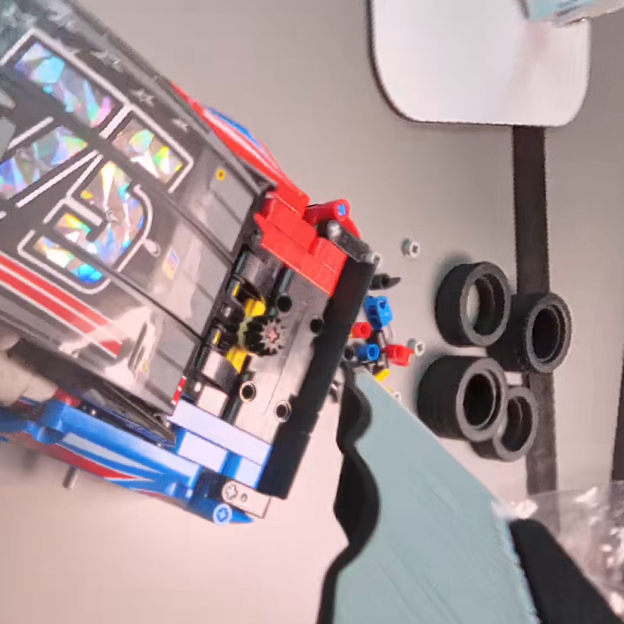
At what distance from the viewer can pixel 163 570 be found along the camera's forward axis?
0.223m

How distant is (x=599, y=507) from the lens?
41.5 cm

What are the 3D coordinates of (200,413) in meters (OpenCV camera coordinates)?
(-0.036, 0.032, 0.183)

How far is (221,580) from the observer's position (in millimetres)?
242

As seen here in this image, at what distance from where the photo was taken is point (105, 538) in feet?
0.679

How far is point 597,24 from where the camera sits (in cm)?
43.7

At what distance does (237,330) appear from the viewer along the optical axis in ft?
0.635

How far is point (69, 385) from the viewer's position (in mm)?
150

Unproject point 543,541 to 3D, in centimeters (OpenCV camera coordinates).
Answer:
(3.1, 3.4, 9.2)

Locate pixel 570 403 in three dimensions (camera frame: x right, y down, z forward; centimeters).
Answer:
(15.0, 6.5, 42.9)

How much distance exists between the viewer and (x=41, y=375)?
0.150 meters

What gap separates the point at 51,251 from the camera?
13.3 centimetres
